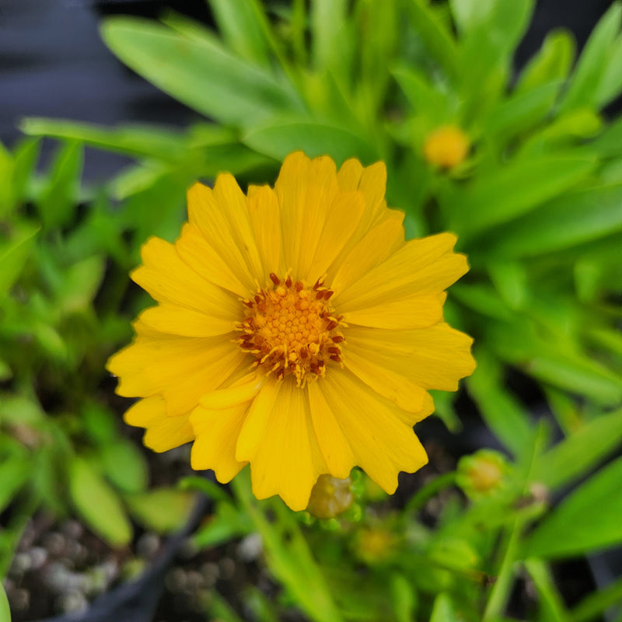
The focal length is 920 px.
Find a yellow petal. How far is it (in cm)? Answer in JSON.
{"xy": [175, 368], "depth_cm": 12.1}
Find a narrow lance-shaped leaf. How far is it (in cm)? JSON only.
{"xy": [200, 71], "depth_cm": 19.3}
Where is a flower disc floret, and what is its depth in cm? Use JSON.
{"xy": [291, 329], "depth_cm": 13.6}
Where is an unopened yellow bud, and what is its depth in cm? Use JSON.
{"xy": [482, 473], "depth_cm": 15.5}
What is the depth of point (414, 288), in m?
0.124
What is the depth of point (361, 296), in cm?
13.0
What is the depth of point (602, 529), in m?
0.157
